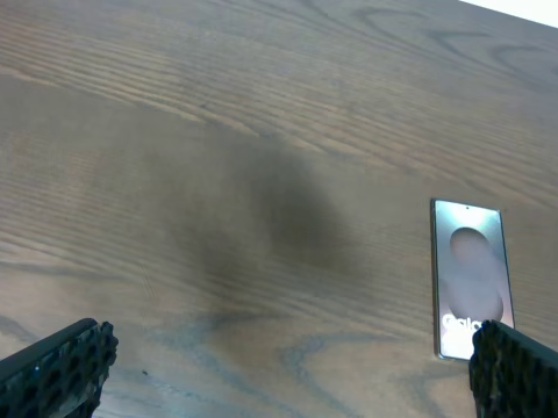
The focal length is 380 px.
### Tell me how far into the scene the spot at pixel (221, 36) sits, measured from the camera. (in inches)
18.6 in

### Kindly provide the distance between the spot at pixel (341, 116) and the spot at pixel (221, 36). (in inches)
7.2 in

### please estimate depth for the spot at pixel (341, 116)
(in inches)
17.3 in

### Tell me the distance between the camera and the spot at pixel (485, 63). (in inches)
20.3 in

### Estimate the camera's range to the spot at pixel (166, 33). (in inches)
18.2 in

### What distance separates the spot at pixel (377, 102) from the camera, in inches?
18.0 in

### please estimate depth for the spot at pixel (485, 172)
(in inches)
17.0 in

